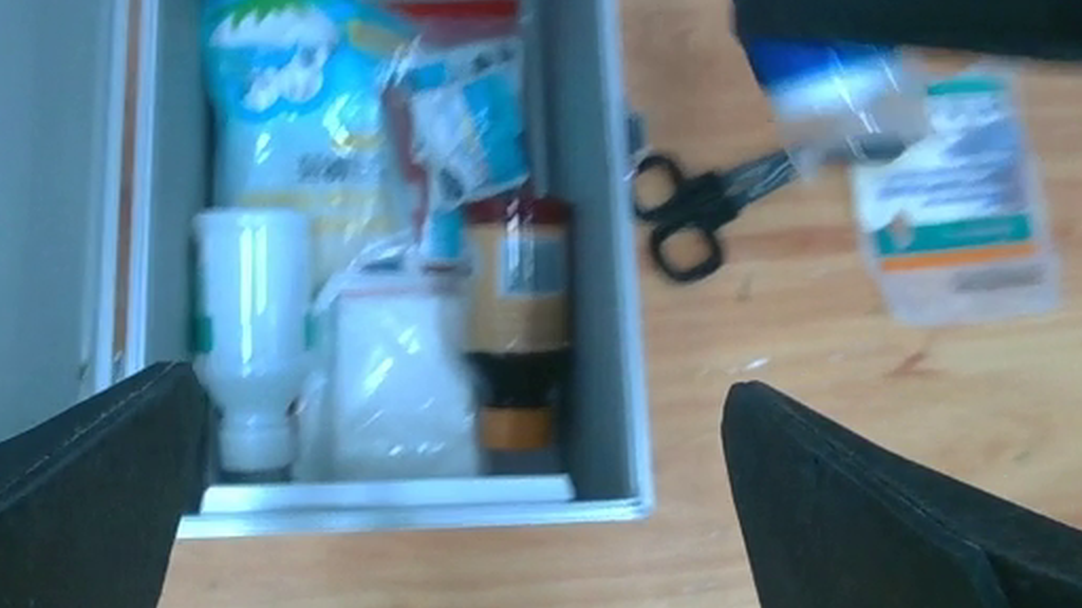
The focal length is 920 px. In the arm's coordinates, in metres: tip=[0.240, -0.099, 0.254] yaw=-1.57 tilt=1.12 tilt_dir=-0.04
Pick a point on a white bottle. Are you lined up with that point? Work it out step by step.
White bottle: at (250, 315)
Going straight down, the gripper lands at: (416, 464)
Error right in the image ≈ -0.064 m
Error up in the image ≈ 0.052 m
Image right, in the arm's axes = (cos(yaw), sin(yaw)) = (cos(-1.57), sin(-1.57)) = (0.001, -1.000)
Image up, in the arm's axes = (-sin(yaw), cos(yaw)) = (1.000, 0.001)
Move = error right × image right + error up × image up = -0.064 × (0.001, -1.000) + 0.052 × (1.000, 0.001) = (0.052, 0.064) m
Goal = tip + move = (0.240, -0.099) + (0.052, 0.064) = (0.292, -0.035) m
Length of the move = √(0.052² + 0.064²) = 0.082 m
Lined up (within 0.02 m)? 0.082 ≥ 0.02, so no
